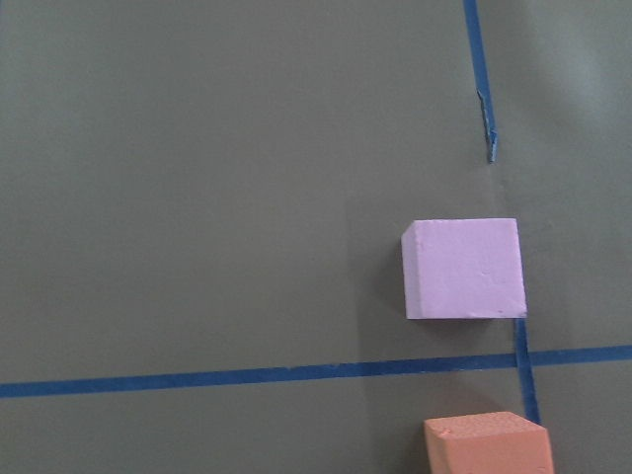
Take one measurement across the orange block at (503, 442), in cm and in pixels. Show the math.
True span: about 7.7 cm
Edges: (427, 442), (549, 442)
Span in pixels = 549 - 427 = 122 px
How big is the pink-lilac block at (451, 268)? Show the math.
True span: about 7.8 cm
Edges: (403, 270), (521, 267)
Span in pixels = sqrt((521 - 403)^2 + (270 - 267)^2) = 118 px
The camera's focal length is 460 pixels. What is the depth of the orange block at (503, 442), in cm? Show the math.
Distance from the camera = focal length * true span / span in pixels = 460 * 7.7 / 122 = 29.0 cm
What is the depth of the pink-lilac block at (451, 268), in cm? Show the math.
Distance from the camera = focal length * true span / span in pixels = 460 * 7.8 / 118 = 30.4 cm
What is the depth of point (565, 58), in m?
0.378
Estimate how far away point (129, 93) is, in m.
0.390
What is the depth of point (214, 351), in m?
0.348
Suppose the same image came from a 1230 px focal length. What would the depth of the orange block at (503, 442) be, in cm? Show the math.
Distance from the camera = focal length * true span / span in pixels = 1230 * 7.7 / 122 = 77.6 cm
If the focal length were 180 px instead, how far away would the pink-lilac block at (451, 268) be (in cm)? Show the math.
Distance from the camera = focal length * true span / span in pixels = 180 * 7.8 / 118 = 11.9 cm
